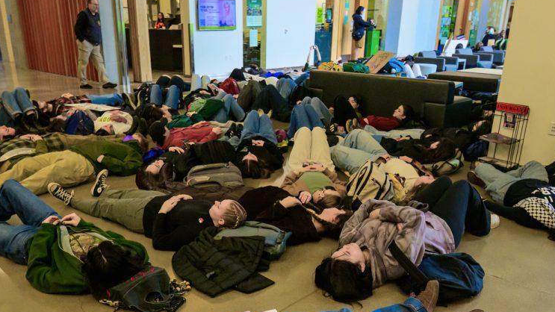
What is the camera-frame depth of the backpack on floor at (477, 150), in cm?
573.0
